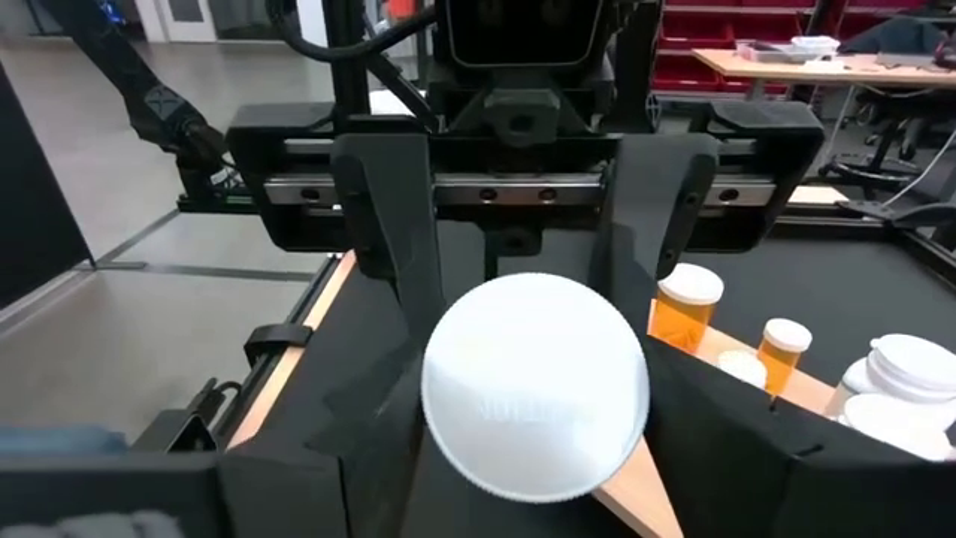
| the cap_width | 44 mm |
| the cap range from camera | 93 mm |
